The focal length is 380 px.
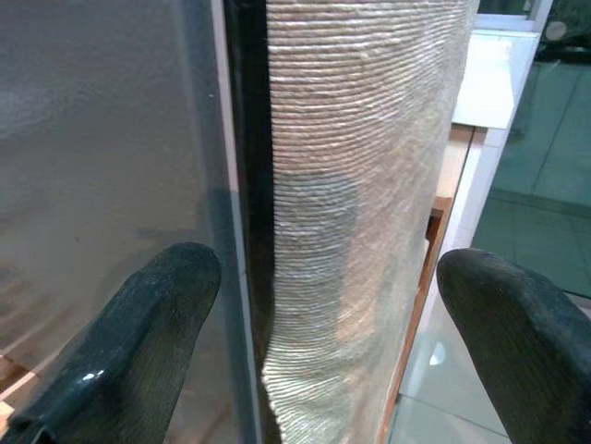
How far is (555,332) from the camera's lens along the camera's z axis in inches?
2.43

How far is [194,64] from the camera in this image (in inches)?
3.44

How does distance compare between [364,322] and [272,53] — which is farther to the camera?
[364,322]

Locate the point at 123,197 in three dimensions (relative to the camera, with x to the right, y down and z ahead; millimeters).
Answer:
(-61, -10, 127)

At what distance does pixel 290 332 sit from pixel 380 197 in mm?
54

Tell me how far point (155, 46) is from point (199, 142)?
2.5cm

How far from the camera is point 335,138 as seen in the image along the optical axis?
3.63 inches

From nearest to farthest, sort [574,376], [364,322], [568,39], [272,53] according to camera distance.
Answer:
[574,376] < [272,53] < [364,322] < [568,39]

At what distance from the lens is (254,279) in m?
0.113

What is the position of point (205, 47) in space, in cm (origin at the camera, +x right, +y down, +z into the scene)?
(-2.2, -4.0, 8.4)

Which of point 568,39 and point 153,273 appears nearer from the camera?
point 153,273

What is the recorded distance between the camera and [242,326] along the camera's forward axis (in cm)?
12.7

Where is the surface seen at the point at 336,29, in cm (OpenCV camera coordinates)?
(0.8, -4.2, 8.0)

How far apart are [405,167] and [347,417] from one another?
12.6 cm

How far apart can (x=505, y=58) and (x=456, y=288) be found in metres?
0.975

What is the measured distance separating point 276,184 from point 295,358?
7.1 cm

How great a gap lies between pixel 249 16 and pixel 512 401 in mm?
92

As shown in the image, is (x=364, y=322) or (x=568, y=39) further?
(x=568, y=39)

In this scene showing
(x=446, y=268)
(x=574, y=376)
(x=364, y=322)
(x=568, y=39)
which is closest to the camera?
(x=574, y=376)

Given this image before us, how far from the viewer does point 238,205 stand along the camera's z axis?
10.1 cm

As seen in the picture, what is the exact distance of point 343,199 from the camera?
104 mm

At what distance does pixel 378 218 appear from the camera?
0.407ft

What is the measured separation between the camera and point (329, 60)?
8.2 cm
